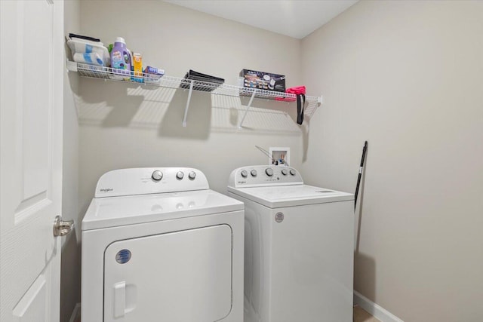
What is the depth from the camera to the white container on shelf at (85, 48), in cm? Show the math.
Opposite edges: (67, 42), (109, 56)
Actual span parallel to the image plane ≈ 26.7 cm
Span in pixels = sqrt((109 - 67)^2 + (56 - 42)^2) = 44 px
Focal length ≈ 230 px
Distance from the camera = focal length * actual span / span in pixels = 230 * 26.7 / 44 = 139.6 cm
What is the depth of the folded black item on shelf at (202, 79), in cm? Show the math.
Opposite edges: (185, 74), (222, 84)
Actual span parallel to the image plane ≈ 29.4 cm
Span in pixels = sqrt((222 - 185)^2 + (84 - 74)^2) = 38 px
Distance from the camera = focal length * actual span / span in pixels = 230 * 29.4 / 38 = 177.9 cm
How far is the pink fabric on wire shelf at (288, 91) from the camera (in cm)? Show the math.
Opposite edges: (274, 98), (306, 92)
Actual span parallel to the image plane ≈ 31.2 cm
Span in pixels = sqrt((306 - 274)^2 + (98 - 92)^2) = 33 px
Distance from the camera = focal length * actual span / span in pixels = 230 * 31.2 / 33 = 217.5 cm
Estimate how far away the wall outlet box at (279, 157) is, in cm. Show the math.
Opposite edges: (268, 156), (289, 156)
Actual span parallel to the image plane ≈ 21.9 cm
Span in pixels = 289 - 268 = 21 px
Distance from the camera = focal length * actual span / span in pixels = 230 * 21.9 / 21 = 239.9 cm
